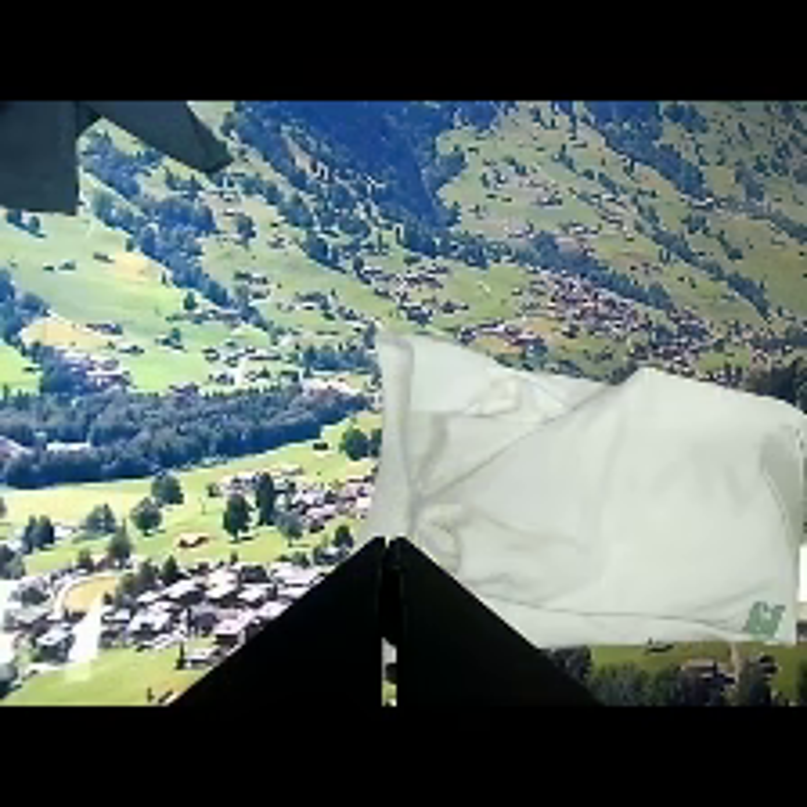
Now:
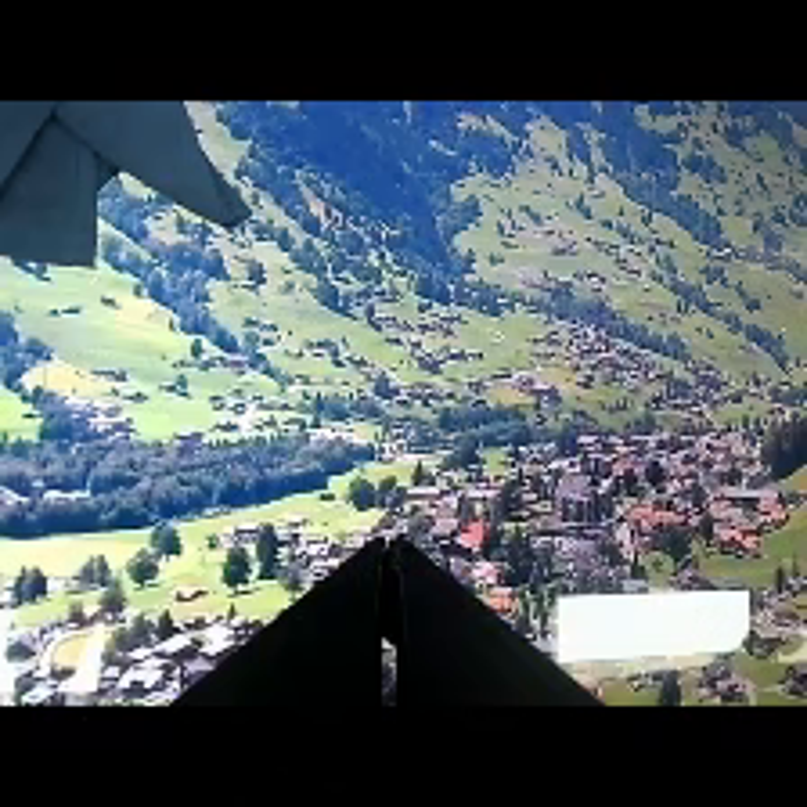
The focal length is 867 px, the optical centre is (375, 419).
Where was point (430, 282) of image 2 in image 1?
[416, 235]
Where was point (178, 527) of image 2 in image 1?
[178, 477]
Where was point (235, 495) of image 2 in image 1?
[232, 445]
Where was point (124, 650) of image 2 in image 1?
[132, 594]
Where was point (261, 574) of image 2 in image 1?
[260, 521]
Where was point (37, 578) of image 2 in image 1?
[45, 526]
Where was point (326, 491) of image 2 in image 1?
[319, 441]
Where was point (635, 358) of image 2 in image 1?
[619, 308]
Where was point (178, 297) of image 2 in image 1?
[170, 251]
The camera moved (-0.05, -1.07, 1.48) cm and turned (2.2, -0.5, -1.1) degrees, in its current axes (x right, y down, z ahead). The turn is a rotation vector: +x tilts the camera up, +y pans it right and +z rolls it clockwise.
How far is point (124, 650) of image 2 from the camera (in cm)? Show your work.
In image 1: (132, 594)
Lens distortion: small
Without the rotation = (132, 594) rotated by (-2.2, 0.5, 1.1) degrees = (134, 624)
Shift in y = 624 - 650 = -26 px
Pixels from centre = 624 - 419 = 205 px
Depth = (focal length · move down - pixels from centre · move ahead) / shift = (867 · (-1.07) - 205 · 1.48) / (-26) = (-927.69 - 303.4) / (-26) = -1231.09 / (-26) = 47.3 cm
